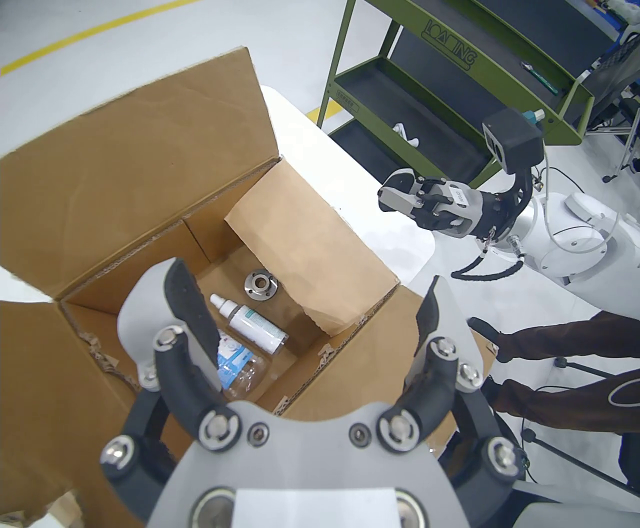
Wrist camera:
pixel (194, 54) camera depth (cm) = 142.6
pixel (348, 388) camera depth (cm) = 23.6
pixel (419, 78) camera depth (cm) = 107.0
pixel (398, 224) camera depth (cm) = 52.8
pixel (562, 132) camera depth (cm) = 52.5
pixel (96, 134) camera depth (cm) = 18.7
